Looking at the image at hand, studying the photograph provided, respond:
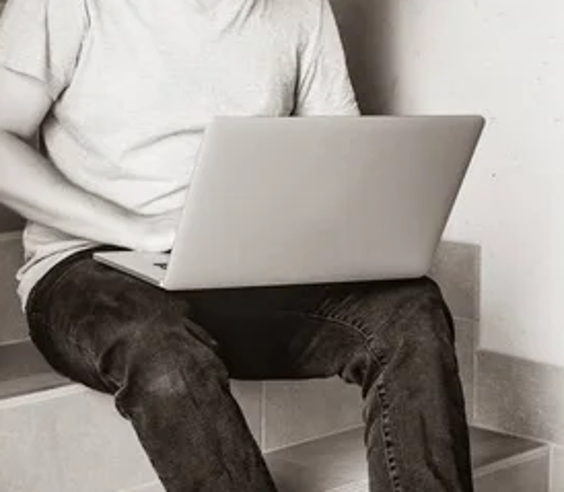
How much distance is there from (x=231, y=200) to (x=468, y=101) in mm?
939

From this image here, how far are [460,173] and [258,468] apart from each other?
0.47 m

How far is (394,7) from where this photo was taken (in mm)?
2854

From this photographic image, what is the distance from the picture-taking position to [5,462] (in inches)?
88.2

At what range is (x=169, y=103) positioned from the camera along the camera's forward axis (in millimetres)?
2288

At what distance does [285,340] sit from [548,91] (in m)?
0.67

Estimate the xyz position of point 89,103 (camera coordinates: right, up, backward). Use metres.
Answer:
(-0.26, 0.20, -2.27)

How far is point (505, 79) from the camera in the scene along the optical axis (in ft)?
8.83

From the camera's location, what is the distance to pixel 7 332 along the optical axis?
265cm

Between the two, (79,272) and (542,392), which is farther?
(542,392)

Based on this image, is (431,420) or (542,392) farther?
(542,392)

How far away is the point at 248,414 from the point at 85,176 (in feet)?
1.61

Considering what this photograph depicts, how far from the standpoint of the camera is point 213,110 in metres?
2.32

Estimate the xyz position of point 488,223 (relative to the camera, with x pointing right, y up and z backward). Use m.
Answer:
(0.35, 0.04, -2.76)

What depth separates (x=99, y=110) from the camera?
7.45 ft

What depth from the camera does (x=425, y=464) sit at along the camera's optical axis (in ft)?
6.75

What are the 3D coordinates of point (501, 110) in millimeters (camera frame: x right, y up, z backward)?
(365, 226, -2705)

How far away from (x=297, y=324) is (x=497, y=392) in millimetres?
625

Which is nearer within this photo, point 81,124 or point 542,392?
point 81,124

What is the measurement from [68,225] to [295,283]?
0.33 meters

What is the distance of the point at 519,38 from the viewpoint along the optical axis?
2659mm
